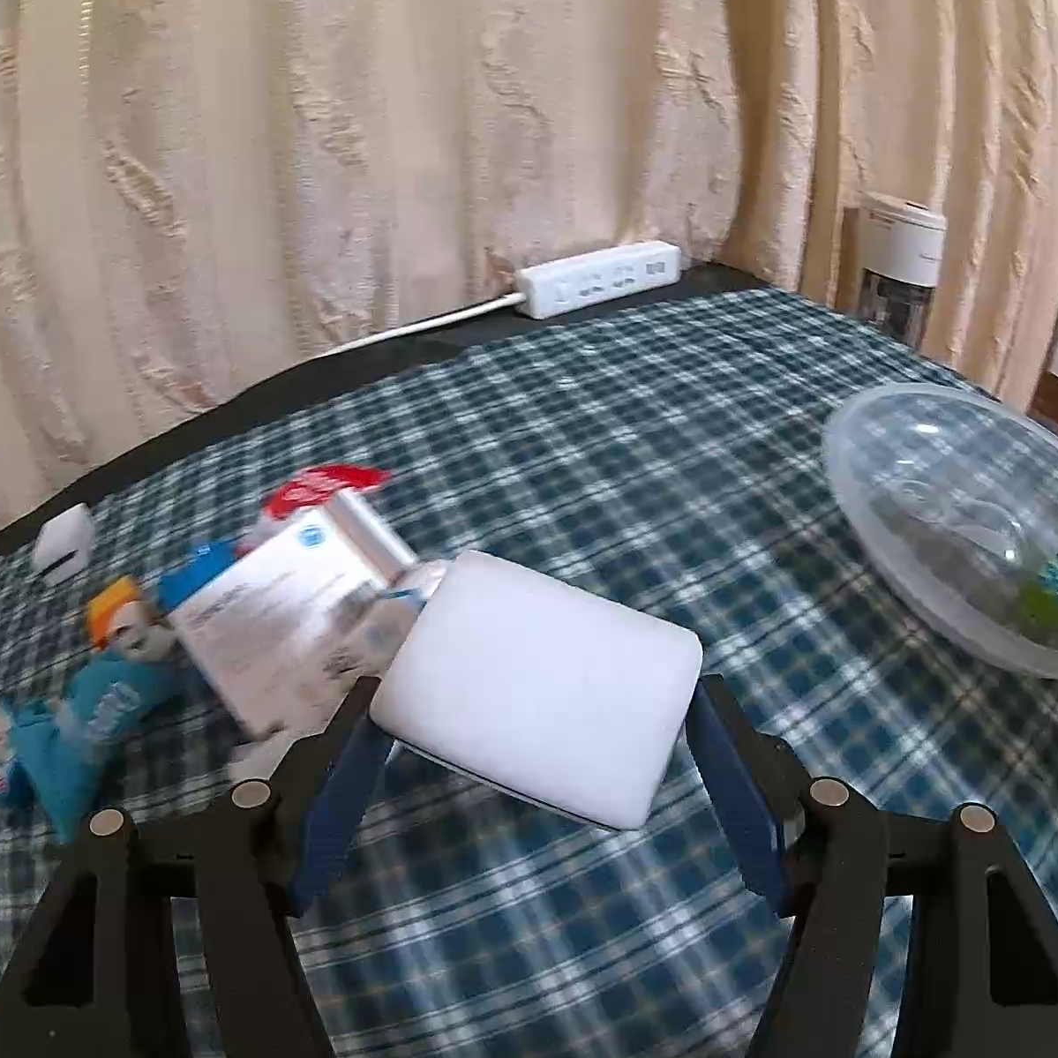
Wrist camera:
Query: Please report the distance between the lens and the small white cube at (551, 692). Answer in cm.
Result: 10.3 cm
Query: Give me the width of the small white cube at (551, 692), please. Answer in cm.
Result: 5.8 cm
